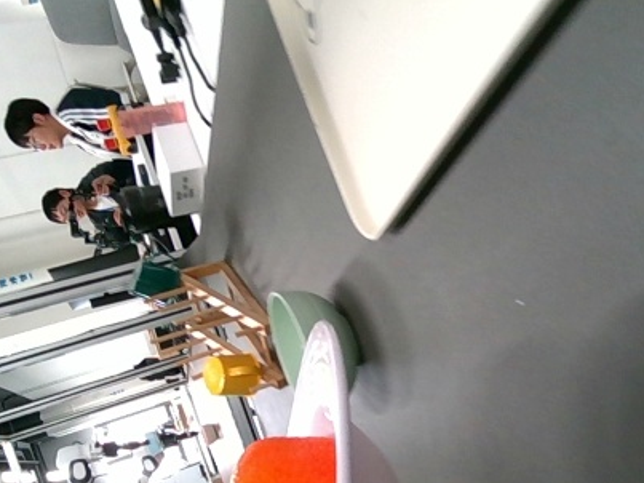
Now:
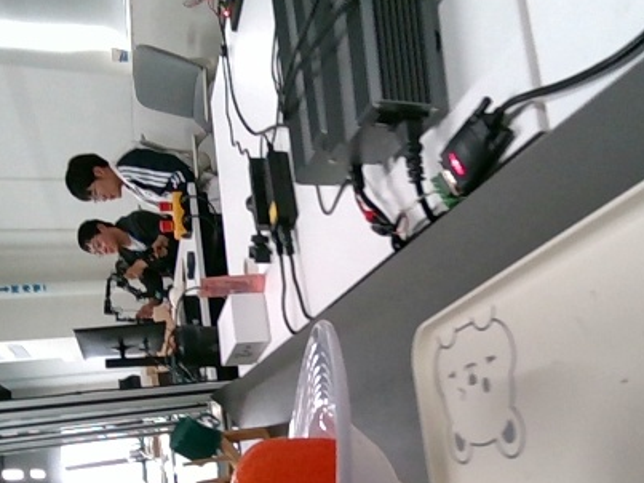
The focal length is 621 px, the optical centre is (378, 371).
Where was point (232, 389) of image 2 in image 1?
[193, 250]
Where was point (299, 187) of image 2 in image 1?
out of view
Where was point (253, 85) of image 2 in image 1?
out of view
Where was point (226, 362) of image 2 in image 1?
[173, 210]
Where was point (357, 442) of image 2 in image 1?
moved
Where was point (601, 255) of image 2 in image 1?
out of view
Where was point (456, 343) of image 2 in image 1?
out of view
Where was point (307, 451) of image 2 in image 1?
moved
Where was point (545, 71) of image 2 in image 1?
out of view
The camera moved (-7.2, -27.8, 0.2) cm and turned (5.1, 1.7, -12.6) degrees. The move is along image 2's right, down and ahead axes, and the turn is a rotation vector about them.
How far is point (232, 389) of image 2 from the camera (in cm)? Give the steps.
In image 1: (193, 250)
Lens distortion: small
Without the rotation = (193, 250) rotated by (-5.1, -1.7, 12.6) degrees = (201, 266)
Shift in y = 266 - 389 = -123 px
Pixels from centre = 266 - 371 = -105 px
Depth = (focal length * move down - pixels from centre * move ahead) / shift = (621 * (-27.8) - (-105) * 0.2) / (-123) = (-17263.8 - (-21)) / (-123) = -17242.8 / (-123) = 140.2 cm
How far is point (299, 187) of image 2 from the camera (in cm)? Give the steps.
In image 1: out of view, so can't triangulate
Depth ~ 86.4 cm
